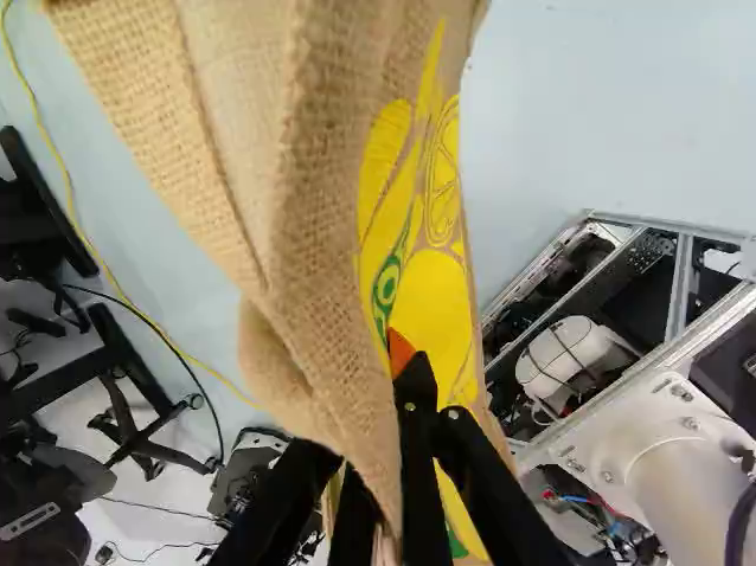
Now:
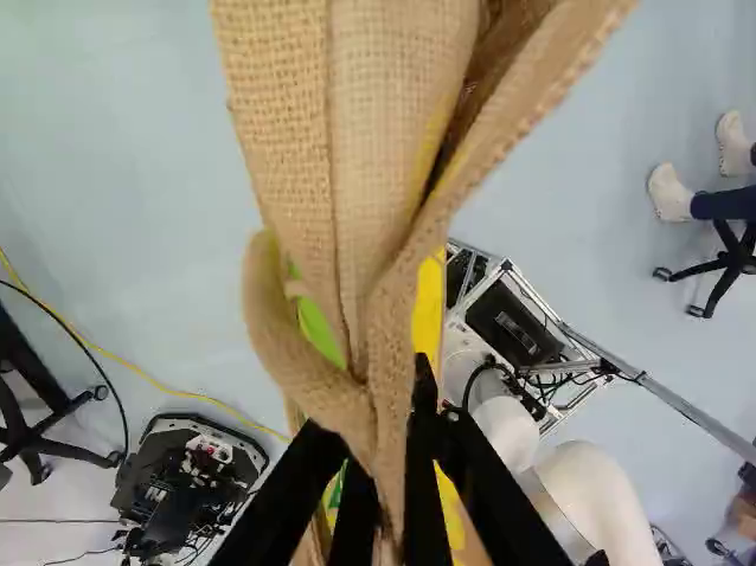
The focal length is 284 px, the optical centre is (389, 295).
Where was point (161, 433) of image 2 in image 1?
[246, 450]
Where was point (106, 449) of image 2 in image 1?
[205, 454]
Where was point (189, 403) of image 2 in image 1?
[274, 419]
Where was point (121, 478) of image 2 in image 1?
[215, 486]
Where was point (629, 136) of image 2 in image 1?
out of view
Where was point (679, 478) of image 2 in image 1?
out of view
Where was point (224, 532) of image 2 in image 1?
[308, 561]
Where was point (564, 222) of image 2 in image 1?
out of view
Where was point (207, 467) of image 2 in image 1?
hidden
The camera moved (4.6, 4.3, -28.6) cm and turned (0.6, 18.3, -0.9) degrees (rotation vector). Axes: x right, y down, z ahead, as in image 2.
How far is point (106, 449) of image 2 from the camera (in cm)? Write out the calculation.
In image 1: (205, 454)
Lens distortion: too large to triangulate
Estimated depth ≈ 130.5 cm
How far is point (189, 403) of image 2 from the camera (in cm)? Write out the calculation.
In image 1: (274, 419)
Lens distortion: small
Corrected for the turn = (274, 419) rotated by (-0.6, -18.3, 0.9) degrees = (144, 447)
Shift in x = 144 − 189 = -45 px
Pixels from centre = 144 − 389 = -245 px
Depth = (focal length × move right − pixels from centre × move ahead) / shift = (284 × 4.6 − (-245) × (-28.6)) / (-45) = (1306.4 − 7007) / (-45) = -5700.6 / (-45) = 126.7 cm
